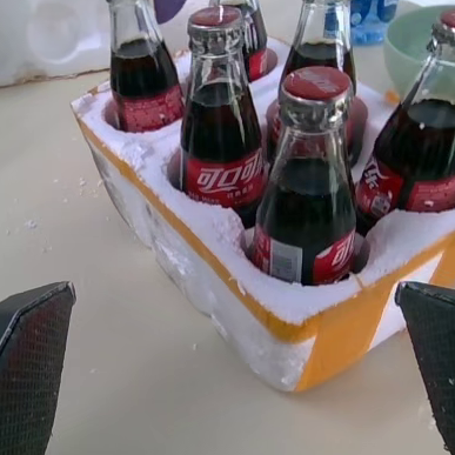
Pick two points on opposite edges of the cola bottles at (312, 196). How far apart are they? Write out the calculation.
Real size ≈ 9.7 cm
Edges: (297, 281), (335, 68)
Apparent size = √((335 - 297)² + (281 - 68)²) = 216 px
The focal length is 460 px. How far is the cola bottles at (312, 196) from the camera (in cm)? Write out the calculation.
Depth = focal length × real size / apparent size = 460 × 9.7 / 216 = 20.7 cm
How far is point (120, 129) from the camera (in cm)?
33.2
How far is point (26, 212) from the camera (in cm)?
42.9
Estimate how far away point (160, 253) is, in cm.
33.4
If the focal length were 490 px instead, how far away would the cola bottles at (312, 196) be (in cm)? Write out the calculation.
Depth = focal length × real size / apparent size = 490 × 9.7 / 216 = 22.0 cm
